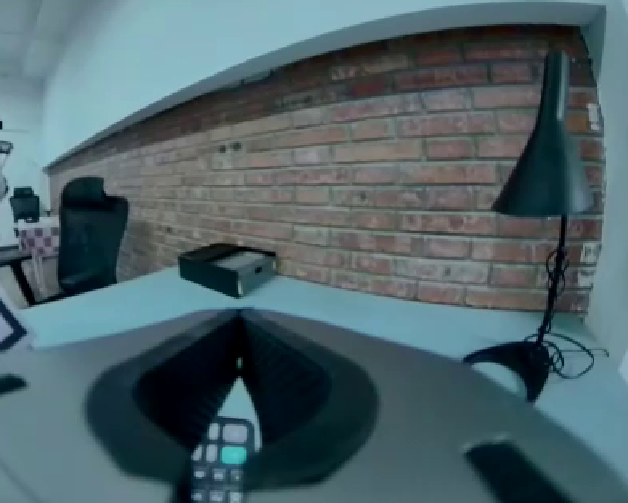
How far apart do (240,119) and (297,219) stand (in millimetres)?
395

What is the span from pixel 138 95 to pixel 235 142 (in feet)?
1.81

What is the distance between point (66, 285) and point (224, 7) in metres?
1.08

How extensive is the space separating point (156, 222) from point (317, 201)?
0.85m

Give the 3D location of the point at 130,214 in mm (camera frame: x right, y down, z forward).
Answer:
(-1046, -170, 1118)

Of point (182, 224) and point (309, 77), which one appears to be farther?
point (182, 224)

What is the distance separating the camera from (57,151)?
1.41 meters

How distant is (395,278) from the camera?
0.65 metres

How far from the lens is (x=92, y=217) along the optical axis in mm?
858

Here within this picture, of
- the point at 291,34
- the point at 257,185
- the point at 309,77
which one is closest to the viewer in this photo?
the point at 291,34

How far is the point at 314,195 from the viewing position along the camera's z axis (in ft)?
2.22

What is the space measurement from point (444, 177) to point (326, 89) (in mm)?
379

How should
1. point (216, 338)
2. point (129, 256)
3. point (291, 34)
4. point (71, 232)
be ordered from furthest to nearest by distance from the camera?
point (129, 256), point (71, 232), point (291, 34), point (216, 338)

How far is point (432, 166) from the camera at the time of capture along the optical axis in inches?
21.55

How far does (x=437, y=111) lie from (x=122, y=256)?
1.76 metres

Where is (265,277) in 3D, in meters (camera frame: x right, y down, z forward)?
(-0.140, 0.079, 0.720)

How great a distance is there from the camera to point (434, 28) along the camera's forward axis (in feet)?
1.30

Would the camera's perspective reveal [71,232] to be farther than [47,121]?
No

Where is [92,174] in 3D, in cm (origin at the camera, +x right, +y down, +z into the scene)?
(-173.0, -53.3, 130.5)

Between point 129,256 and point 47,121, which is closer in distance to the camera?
point 129,256

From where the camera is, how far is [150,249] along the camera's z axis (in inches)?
43.02

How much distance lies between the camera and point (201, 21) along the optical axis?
500mm

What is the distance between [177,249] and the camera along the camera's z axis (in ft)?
3.23
